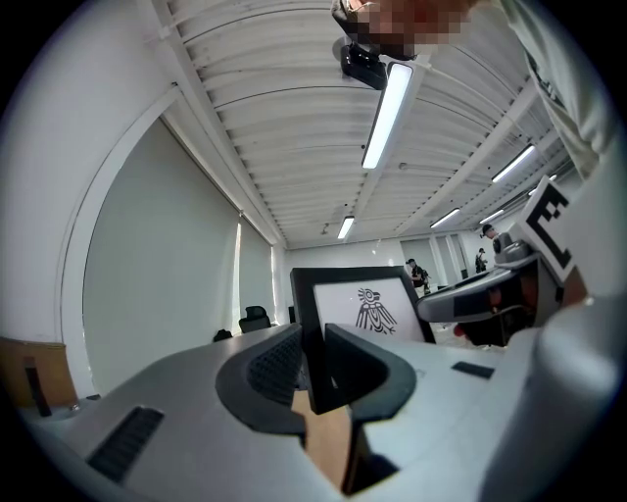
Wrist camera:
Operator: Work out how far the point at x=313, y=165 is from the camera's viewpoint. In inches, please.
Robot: 78.0 inches, roughly.
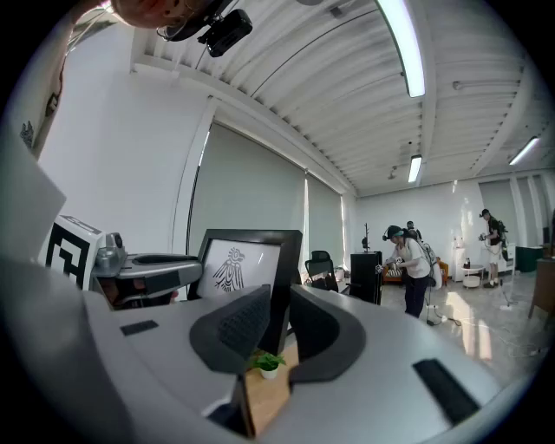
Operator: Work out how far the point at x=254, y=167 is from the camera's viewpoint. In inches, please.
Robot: 63.4 inches, roughly.
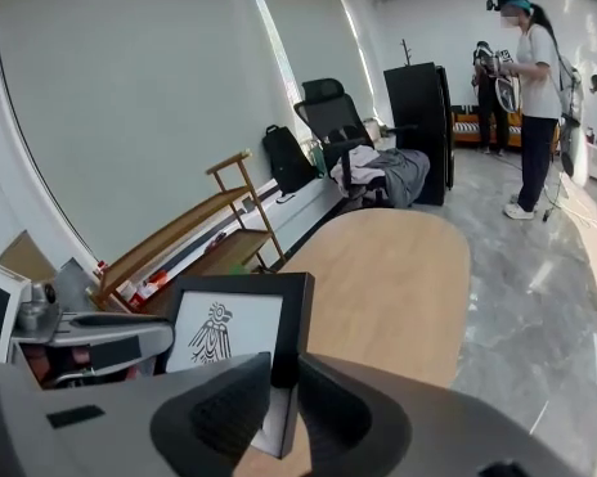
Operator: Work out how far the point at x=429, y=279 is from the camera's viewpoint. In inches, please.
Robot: 16.9 inches, roughly.
